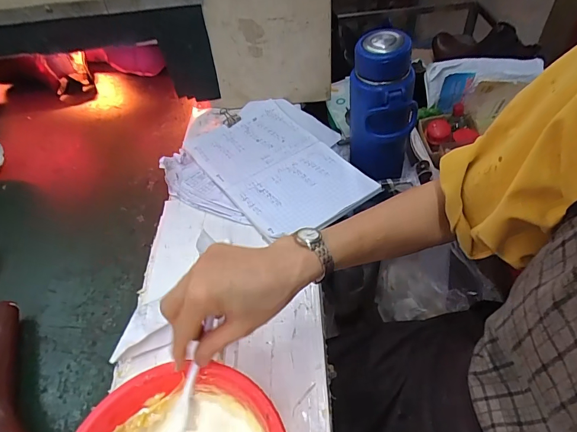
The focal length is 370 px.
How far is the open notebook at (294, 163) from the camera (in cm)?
65.2
